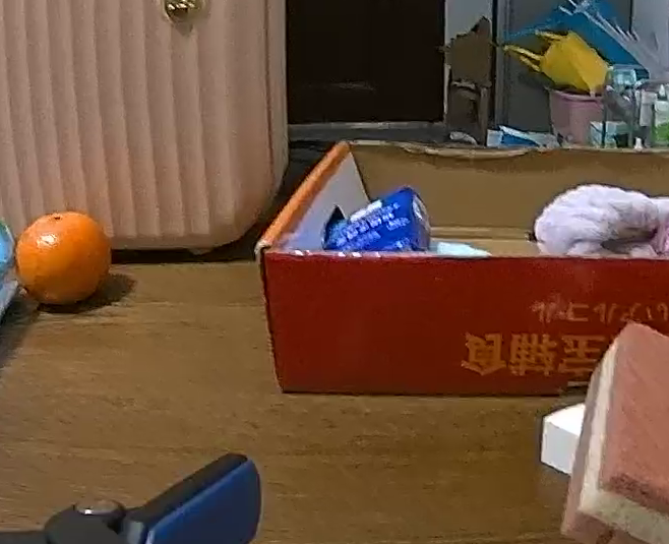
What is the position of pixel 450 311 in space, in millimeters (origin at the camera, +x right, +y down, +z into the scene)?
(50, 17, 323)

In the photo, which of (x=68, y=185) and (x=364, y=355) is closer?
(x=364, y=355)

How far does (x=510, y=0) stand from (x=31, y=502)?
2920 mm

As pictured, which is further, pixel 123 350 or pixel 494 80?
pixel 494 80

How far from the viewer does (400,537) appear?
256 mm

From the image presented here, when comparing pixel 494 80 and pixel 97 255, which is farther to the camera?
pixel 494 80

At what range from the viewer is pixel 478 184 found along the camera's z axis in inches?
20.83

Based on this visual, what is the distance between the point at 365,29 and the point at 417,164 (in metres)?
4.344

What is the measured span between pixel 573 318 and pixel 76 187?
0.353 m

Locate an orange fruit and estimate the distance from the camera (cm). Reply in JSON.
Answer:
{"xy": [62, 257], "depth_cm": 45.0}

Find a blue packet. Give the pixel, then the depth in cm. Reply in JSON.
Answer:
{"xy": [376, 222], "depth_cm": 39.5}

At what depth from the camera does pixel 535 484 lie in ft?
0.907

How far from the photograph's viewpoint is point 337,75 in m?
4.769

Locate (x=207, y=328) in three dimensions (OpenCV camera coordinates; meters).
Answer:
(-0.072, 0.032, 0.428)

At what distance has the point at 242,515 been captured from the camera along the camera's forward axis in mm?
136

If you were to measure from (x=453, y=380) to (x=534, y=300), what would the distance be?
53mm

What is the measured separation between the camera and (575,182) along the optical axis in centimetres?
51.6

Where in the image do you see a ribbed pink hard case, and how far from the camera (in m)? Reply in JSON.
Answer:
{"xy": [86, 83], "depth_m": 0.483}

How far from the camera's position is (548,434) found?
11.18 inches

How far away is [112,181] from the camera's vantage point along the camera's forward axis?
1.663 feet
